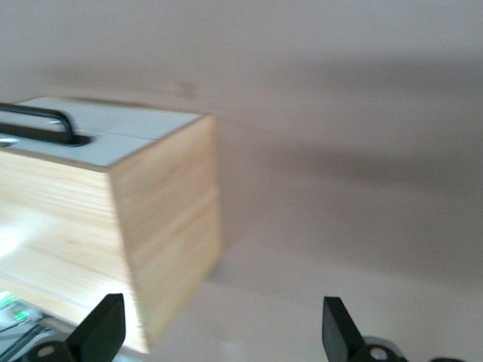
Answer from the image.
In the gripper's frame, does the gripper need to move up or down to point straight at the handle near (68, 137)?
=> up
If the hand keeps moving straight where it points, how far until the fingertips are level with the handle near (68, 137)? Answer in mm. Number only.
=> 213
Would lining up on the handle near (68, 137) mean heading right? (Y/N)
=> N
